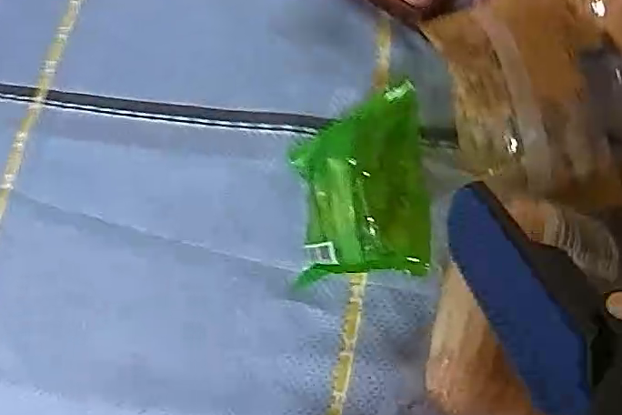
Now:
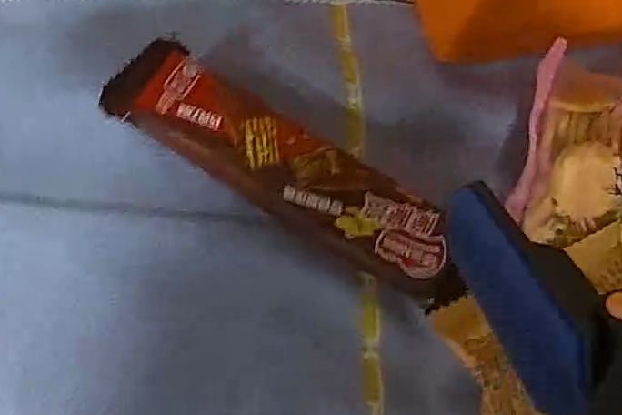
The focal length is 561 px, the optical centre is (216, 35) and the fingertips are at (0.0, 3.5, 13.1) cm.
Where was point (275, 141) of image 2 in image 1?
out of view
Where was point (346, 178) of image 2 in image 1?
out of view
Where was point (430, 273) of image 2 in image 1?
[419, 2]
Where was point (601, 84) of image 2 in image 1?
out of view
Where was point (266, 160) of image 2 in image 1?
out of view
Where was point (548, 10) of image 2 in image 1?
out of view
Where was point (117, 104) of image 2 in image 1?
out of view
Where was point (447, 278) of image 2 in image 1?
[431, 11]
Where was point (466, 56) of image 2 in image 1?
out of view
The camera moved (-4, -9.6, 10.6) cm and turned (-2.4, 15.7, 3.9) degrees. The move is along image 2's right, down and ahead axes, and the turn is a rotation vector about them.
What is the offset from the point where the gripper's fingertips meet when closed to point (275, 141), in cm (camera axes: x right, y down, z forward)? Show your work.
Match in image 1: out of view, so can't triangulate
Depth by eye ≈ 16.3 cm
Right of the camera = (x - centre x) · depth / focal length = (275 - 216) · 16.3 / 561 = 1.7 cm
Down from the camera = (y - centre y) · depth / focal length = (141 - 35) · 16.3 / 561 = 3.1 cm
Offset = (right, down, depth) - fingertips = (1.7, 3.1, 16.3) - (0.0, 3.5, 13.1) = (1.7, -0.4, 3.2) cm
If I closed now, would that point be between the fingertips? no
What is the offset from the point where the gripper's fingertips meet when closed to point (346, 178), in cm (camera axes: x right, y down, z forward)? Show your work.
Match in image 1: out of view, so can't triangulate
Depth by eye ≈ 15.6 cm
Right of the camera ≈ 3.8 cm
Down from the camera ≈ 4.2 cm
Offset = (right, down, depth) - fingertips = (3.8, 4.2, 15.6) - (0.0, 3.5, 13.1) = (3.8, 0.7, 2.5) cm
If I closed now, would that point be between the fingertips? no
